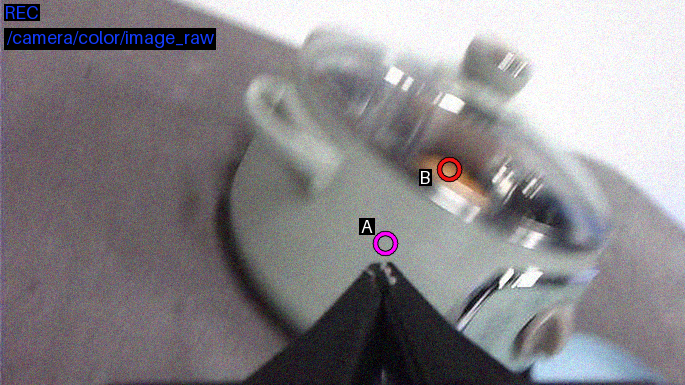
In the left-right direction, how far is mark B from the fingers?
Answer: It's 5.1 centimetres right.
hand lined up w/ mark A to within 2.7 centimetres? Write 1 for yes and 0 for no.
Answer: 0
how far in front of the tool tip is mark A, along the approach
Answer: About 12.4 centimetres.
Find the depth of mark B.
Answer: About 39.6 centimetres from the camera.
